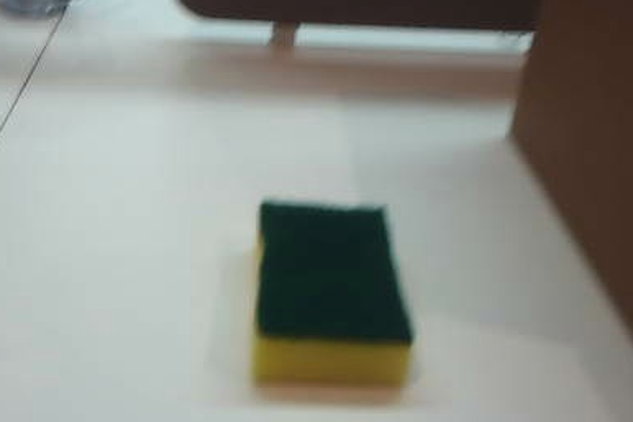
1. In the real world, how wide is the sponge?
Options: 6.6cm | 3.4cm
6.6cm
